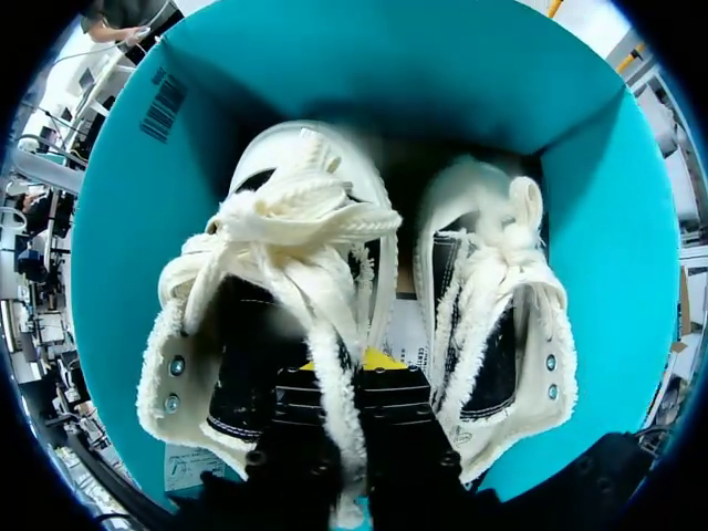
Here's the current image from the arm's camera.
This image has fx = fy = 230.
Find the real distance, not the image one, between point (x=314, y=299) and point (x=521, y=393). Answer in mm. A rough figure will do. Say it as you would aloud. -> one hundred forty-eight millimetres
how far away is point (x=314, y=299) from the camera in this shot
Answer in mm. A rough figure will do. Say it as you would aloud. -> eighty-one millimetres
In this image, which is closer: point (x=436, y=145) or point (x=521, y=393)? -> point (x=521, y=393)
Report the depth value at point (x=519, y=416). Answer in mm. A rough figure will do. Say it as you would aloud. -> one hundred three millimetres
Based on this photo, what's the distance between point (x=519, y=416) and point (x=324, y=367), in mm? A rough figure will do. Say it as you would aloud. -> one hundred forty-three millimetres
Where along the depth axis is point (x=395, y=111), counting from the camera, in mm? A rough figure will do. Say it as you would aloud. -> one hundred forty-seven millimetres
